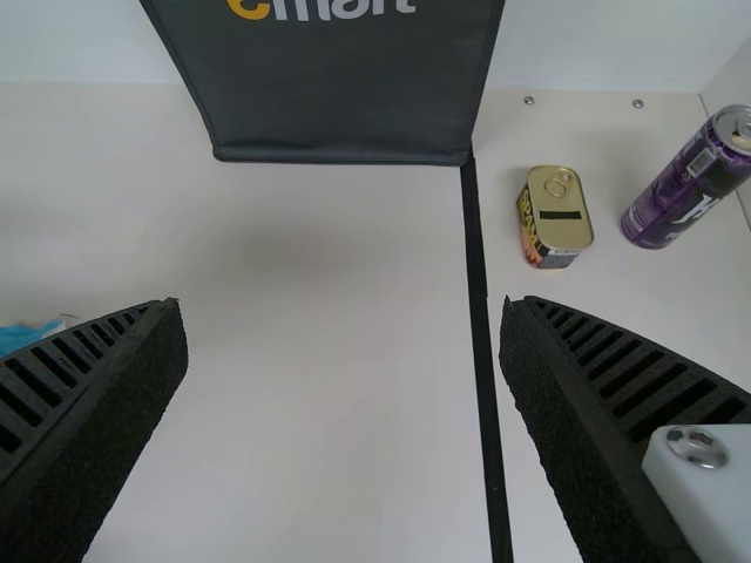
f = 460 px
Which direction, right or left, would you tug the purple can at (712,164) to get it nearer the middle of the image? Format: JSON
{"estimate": "left"}
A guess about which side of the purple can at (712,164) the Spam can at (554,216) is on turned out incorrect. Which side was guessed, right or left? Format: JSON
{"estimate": "right"}
